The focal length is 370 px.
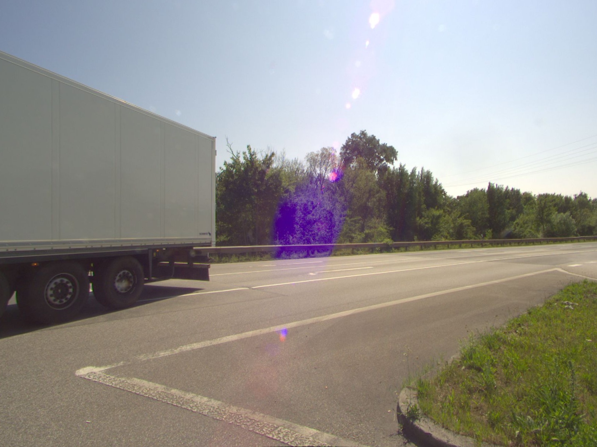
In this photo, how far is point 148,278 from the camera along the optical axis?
317 inches

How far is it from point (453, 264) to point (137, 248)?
48.5 ft

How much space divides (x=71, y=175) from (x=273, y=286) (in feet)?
18.5

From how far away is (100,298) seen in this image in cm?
848

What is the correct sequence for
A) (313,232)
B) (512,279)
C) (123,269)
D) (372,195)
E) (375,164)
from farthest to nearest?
(375,164) > (372,195) > (313,232) > (512,279) > (123,269)

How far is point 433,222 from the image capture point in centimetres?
5015

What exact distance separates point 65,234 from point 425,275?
11110 mm

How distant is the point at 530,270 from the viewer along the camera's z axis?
1440 cm

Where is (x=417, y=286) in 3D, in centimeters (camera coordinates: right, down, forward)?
(337, 171, 1025)

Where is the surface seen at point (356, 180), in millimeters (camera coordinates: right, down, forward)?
(8696, -6158, 54704)

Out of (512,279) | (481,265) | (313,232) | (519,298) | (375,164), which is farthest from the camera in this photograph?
(375,164)

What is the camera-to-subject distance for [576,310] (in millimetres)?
6341

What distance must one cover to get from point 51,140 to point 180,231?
3376 millimetres

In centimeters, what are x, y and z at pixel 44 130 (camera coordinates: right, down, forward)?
(-405, -143, 598)

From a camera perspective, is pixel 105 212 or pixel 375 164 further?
pixel 375 164

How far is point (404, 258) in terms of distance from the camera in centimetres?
2115

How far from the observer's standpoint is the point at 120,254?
24.0ft

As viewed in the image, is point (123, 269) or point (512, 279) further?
point (512, 279)

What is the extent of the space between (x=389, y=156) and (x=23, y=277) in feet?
239

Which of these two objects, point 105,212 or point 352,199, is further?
point 352,199

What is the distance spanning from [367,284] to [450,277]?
3724 mm

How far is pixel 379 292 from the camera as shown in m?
9.17

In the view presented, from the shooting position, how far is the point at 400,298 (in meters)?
8.46
